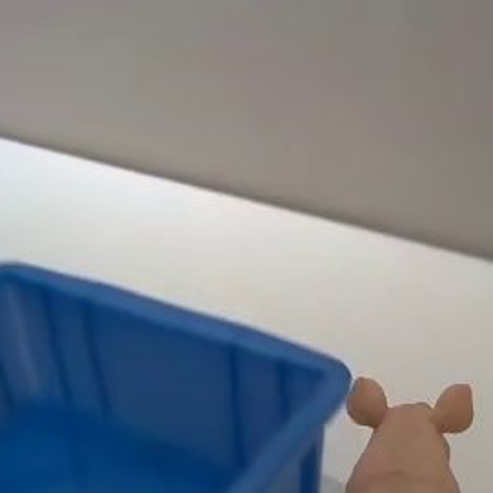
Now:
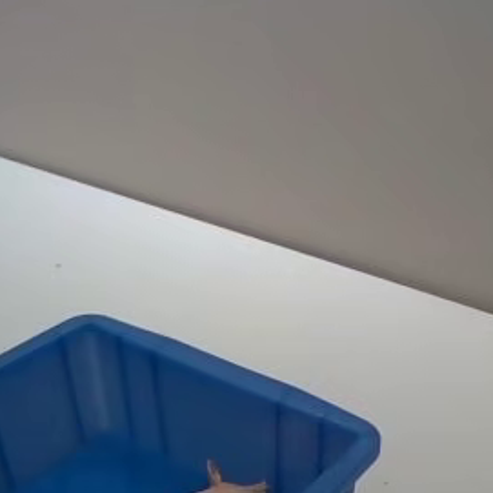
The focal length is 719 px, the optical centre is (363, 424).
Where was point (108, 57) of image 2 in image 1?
out of view
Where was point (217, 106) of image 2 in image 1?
[133, 38]
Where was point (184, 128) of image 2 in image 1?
[98, 65]
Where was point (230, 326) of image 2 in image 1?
[167, 277]
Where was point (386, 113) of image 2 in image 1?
[321, 36]
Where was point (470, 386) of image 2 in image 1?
[432, 325]
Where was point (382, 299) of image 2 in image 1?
[330, 241]
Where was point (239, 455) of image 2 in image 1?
[190, 409]
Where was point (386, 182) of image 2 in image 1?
[325, 114]
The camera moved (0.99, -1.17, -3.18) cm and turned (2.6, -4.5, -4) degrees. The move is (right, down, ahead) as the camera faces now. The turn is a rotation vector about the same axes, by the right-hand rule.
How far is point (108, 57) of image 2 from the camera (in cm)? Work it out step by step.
Match in image 1: out of view, so can't triangulate
Depth ≈ 61.5 cm
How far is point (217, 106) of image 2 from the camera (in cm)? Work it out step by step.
Match in image 1: (133, 38)
Lens distortion: too large to triangulate
Depth ≈ 59.0 cm
